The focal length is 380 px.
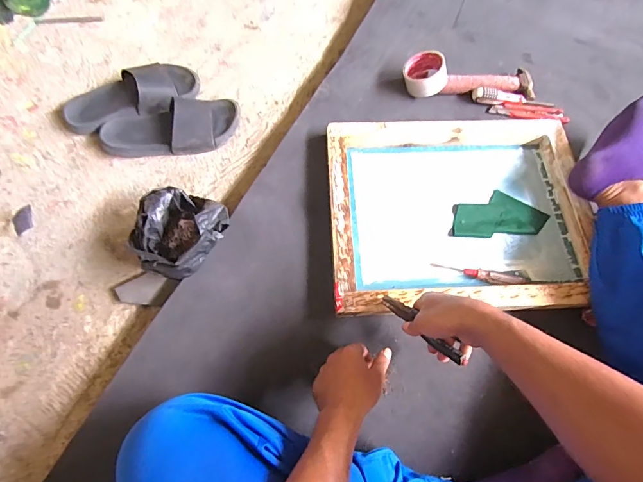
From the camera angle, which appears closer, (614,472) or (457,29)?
(614,472)

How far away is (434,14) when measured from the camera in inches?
34.56

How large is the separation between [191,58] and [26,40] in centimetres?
37.3

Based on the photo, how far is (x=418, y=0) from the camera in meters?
0.883

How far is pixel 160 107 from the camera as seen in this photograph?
0.796 metres

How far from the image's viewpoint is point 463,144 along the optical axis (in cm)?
75.0

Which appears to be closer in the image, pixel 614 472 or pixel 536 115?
pixel 614 472

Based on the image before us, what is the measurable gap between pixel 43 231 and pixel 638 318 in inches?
38.89

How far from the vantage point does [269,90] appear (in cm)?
85.0

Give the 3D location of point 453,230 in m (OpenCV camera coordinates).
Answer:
(0.243, -0.020, 0.695)

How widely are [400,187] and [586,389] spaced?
47.4cm

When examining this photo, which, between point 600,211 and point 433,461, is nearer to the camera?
point 433,461

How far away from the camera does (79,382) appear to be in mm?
620

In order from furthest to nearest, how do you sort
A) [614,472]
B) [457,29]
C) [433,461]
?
[457,29]
[433,461]
[614,472]

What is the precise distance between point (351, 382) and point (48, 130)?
0.789 metres

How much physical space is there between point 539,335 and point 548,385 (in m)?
0.049

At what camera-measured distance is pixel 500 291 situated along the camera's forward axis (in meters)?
0.612

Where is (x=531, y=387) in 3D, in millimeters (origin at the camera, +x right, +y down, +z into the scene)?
(209, 146, 374)

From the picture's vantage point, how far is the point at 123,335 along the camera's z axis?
2.127ft

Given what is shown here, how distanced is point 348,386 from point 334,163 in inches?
15.53

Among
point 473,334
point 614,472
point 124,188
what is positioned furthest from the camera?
point 124,188

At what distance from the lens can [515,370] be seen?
38.9 cm

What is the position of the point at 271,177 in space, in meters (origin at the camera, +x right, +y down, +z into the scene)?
(-0.097, -0.122, 0.728)
